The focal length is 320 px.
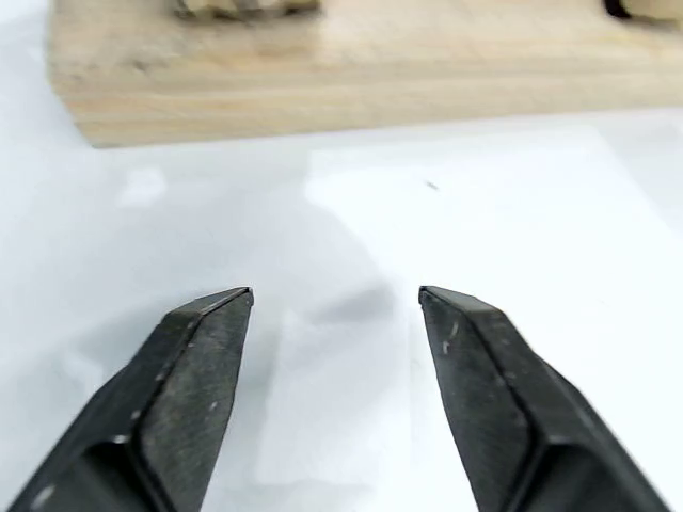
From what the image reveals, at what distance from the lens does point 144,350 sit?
62 mm

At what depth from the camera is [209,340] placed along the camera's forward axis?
72mm

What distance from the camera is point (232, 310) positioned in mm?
87

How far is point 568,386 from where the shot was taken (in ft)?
0.199

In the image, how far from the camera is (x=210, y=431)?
2.79 inches

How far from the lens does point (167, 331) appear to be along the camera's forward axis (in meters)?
0.066

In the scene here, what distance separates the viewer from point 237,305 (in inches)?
3.61

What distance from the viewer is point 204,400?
68 millimetres
